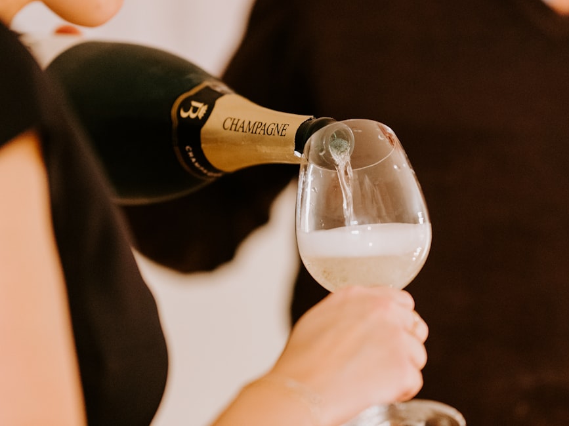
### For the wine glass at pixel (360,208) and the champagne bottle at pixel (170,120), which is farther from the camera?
champagne bottle

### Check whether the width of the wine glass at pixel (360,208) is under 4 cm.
Nope

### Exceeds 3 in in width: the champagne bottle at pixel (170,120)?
Yep

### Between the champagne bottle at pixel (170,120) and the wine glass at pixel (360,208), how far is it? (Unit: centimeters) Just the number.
18.2

